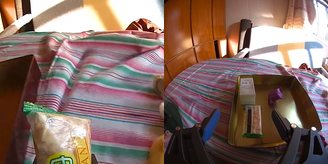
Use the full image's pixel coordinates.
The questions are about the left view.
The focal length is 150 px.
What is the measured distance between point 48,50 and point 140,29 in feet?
1.359

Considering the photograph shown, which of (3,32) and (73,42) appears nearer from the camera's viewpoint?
(73,42)

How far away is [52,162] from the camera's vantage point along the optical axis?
0.079 m

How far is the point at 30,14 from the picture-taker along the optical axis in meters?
0.969

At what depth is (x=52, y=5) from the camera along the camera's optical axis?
89.4cm

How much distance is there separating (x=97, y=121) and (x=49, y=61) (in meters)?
0.203

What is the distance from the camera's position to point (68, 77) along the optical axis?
309 millimetres

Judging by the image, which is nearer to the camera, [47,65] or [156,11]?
[47,65]

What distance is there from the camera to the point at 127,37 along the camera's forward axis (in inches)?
14.94

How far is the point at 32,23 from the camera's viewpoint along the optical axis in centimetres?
99.9

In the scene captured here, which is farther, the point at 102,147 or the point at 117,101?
the point at 117,101

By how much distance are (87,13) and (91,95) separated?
2.512 feet

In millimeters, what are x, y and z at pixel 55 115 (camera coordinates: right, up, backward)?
(-18, -23, -97)

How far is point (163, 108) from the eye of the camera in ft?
0.663

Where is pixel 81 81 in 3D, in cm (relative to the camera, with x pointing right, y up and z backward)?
(-0.1, 0.2, -29.1)

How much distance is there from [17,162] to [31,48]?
14.70 inches

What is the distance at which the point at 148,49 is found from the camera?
0.365m
